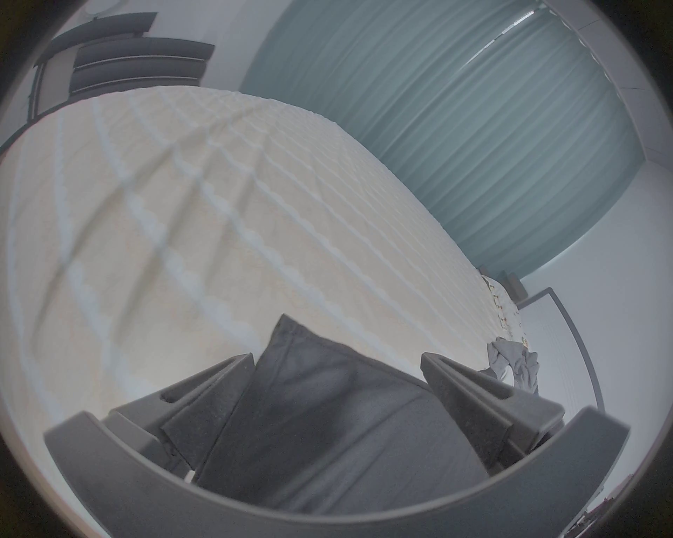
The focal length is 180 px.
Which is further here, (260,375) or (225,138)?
(225,138)

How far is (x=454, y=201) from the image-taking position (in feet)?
3.910

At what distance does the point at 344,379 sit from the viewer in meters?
0.146

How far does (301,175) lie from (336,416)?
0.346 meters

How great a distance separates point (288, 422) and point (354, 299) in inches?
5.79

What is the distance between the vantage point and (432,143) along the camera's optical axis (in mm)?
1033

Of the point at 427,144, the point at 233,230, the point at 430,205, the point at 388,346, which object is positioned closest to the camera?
the point at 233,230

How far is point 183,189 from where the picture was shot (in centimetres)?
14.7

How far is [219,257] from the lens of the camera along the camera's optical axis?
144 millimetres

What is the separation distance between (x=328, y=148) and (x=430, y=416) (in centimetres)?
66.9

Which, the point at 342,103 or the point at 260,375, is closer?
the point at 260,375

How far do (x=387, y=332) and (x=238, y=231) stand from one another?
0.688ft

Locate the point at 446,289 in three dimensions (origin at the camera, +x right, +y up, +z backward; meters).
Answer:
(0.299, -0.055, -0.444)

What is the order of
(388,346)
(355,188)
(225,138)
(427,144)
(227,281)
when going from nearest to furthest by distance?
(227,281) < (388,346) < (225,138) < (355,188) < (427,144)

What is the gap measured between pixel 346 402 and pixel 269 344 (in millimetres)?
82

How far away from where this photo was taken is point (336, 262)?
0.234 metres

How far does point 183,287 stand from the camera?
113 millimetres

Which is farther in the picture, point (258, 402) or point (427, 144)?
point (427, 144)

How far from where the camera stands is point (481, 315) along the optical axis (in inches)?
22.65

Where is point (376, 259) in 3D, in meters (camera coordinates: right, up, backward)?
(0.069, 0.015, -0.298)

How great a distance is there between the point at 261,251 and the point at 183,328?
101mm

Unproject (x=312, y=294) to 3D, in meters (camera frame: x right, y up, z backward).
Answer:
(-0.024, -0.027, -0.185)

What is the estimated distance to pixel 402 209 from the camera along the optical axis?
59.8 cm
